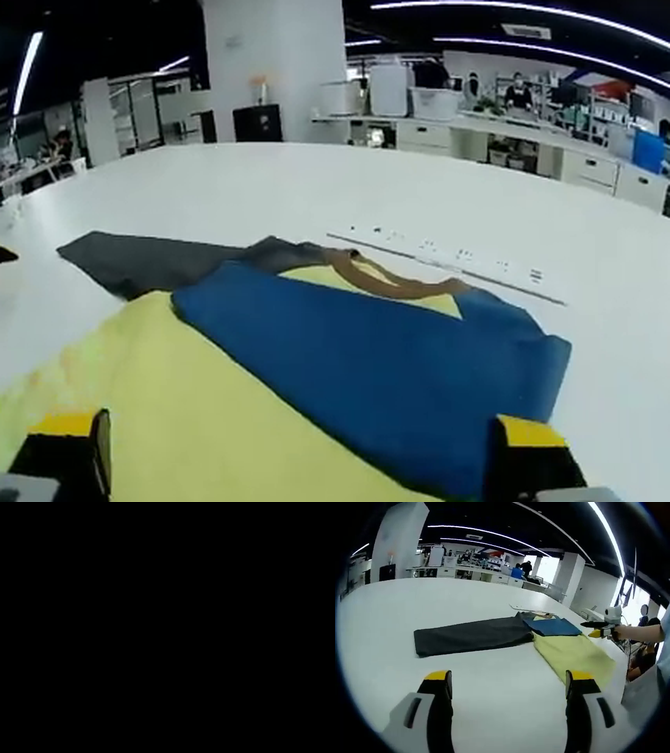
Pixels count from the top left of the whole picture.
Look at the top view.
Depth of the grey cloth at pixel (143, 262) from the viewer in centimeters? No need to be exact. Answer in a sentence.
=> From the lens, the grey cloth at pixel (143, 262) is about 35 centimetres away.
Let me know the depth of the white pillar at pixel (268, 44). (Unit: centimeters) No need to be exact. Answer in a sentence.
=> Along the camera's viewing axis, the white pillar at pixel (268, 44) is 224 centimetres out.
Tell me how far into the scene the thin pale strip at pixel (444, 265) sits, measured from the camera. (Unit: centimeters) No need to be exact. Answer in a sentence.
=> The scene depth at the thin pale strip at pixel (444, 265) is 34 centimetres.
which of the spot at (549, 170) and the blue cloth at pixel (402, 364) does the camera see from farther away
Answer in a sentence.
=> Of the spot at (549, 170) and the blue cloth at pixel (402, 364), the one with the larger depth is the spot at (549, 170).
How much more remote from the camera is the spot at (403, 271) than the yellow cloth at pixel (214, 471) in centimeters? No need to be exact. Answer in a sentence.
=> Behind the yellow cloth at pixel (214, 471), at a greater camera distance, sits the spot at (403, 271), by 19 centimetres.
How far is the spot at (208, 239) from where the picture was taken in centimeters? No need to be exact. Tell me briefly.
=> The scene depth at the spot at (208, 239) is 41 centimetres.
